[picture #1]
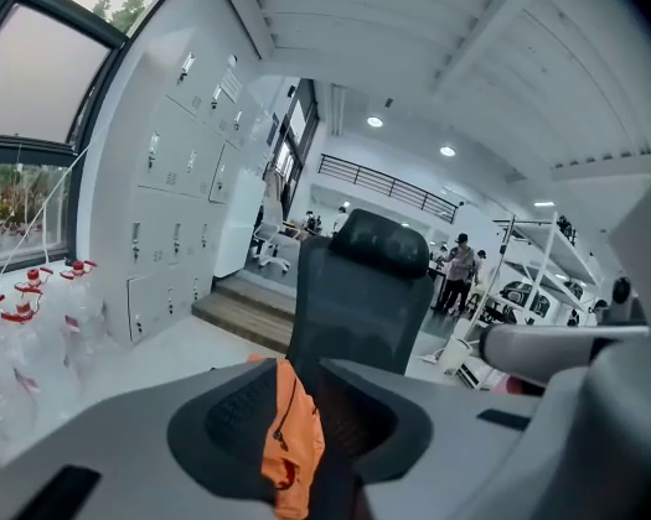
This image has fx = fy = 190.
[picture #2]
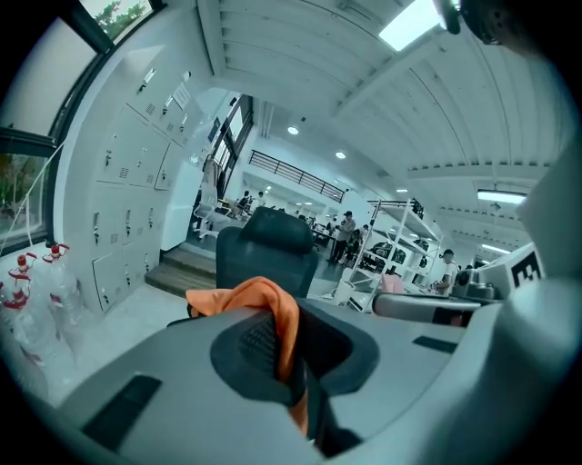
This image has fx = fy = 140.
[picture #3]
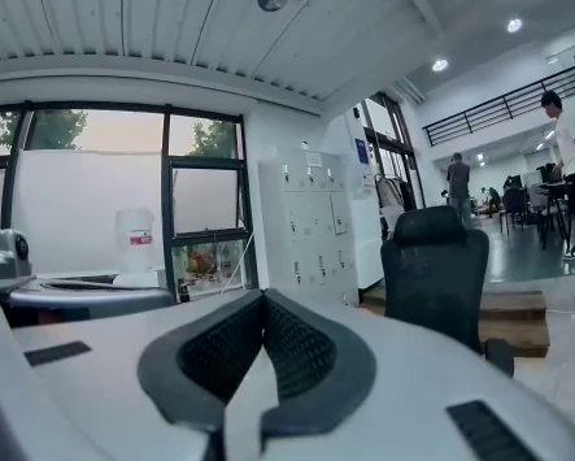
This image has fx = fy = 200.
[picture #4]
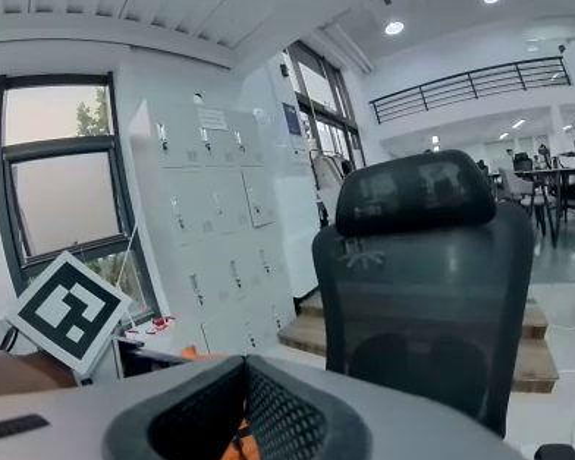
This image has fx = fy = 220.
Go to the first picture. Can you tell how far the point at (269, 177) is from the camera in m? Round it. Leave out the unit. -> 2.9
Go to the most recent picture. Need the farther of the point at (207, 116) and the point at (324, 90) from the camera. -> point at (324, 90)
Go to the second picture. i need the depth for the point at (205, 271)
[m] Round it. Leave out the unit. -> 1.4
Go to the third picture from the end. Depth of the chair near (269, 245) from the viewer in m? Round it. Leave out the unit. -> 0.6
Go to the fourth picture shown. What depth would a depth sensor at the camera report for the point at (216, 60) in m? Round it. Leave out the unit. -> 1.9
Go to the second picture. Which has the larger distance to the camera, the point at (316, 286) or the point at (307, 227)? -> point at (316, 286)
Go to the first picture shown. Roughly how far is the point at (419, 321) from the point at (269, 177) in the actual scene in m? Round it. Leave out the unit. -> 3.0
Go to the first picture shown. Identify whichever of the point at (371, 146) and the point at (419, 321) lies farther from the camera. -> point at (371, 146)
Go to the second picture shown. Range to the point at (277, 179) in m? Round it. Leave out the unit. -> 4.4
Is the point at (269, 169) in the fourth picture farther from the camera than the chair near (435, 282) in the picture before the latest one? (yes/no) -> yes
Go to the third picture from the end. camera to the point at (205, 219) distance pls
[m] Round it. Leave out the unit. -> 1.9
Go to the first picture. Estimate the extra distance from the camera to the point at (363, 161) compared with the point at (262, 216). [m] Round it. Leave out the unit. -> 2.7
